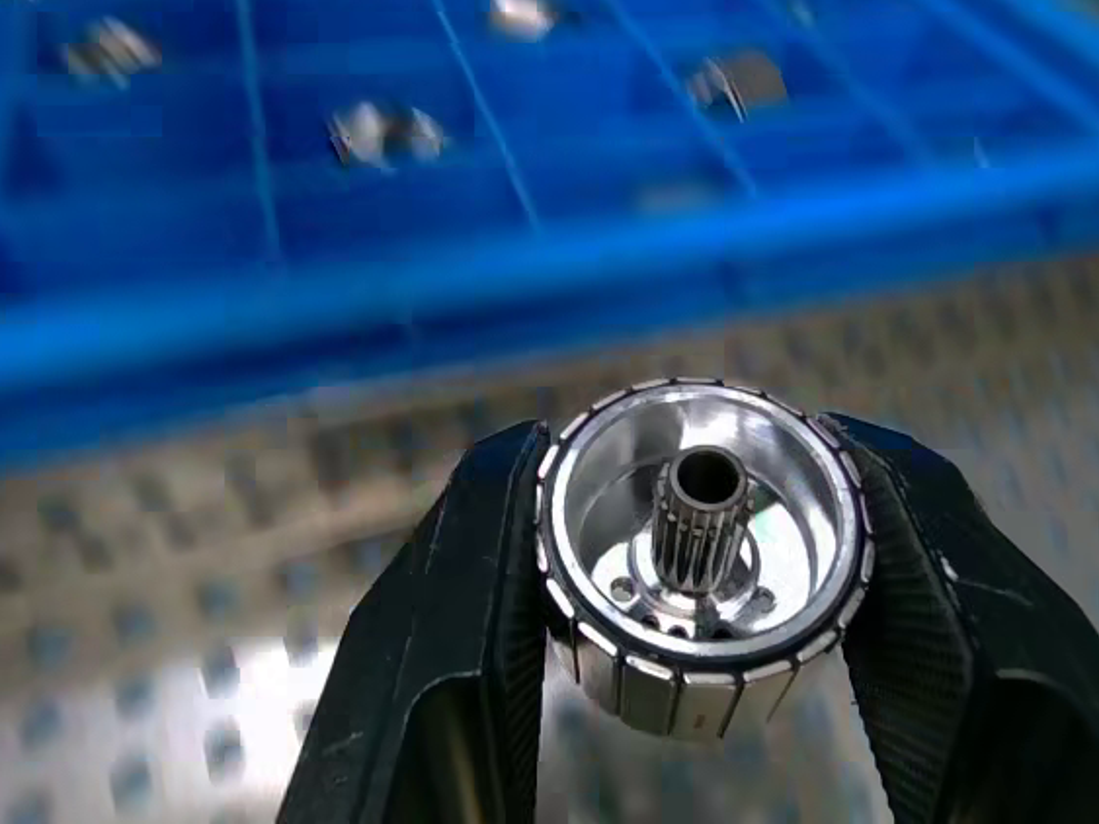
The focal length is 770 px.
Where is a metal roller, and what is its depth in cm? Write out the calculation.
Location: (701, 553)
Endpoints: (706, 379), (706, 737)
Apparent size = 737 - 379 = 358 px
True size ≈ 3.7 cm
Distance = focal length · true size / apparent size = 770 · 3.7 / 358 = 8.0 cm
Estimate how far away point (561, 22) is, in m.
0.244
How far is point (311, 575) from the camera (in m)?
0.148
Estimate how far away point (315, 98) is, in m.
0.213
